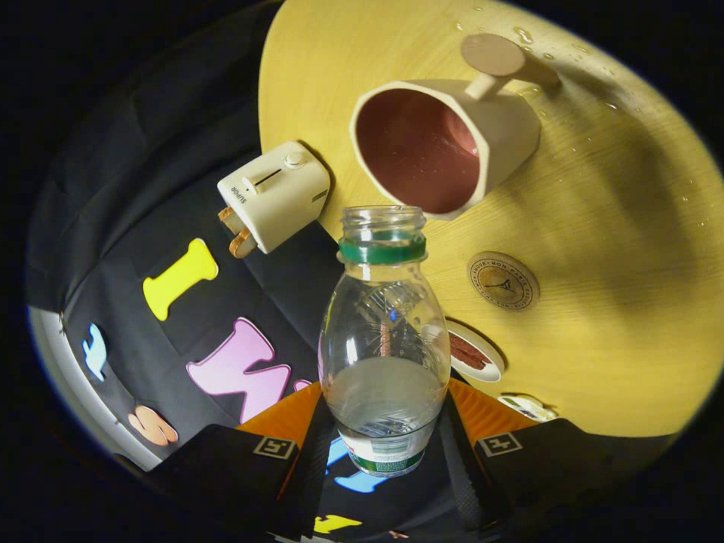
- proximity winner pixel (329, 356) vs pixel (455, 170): pixel (329, 356)
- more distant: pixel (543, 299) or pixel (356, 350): pixel (543, 299)
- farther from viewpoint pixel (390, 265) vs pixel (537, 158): pixel (537, 158)
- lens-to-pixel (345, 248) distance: 90 millimeters
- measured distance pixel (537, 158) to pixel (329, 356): 200 millimeters
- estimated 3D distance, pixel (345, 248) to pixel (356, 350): 44 millimeters
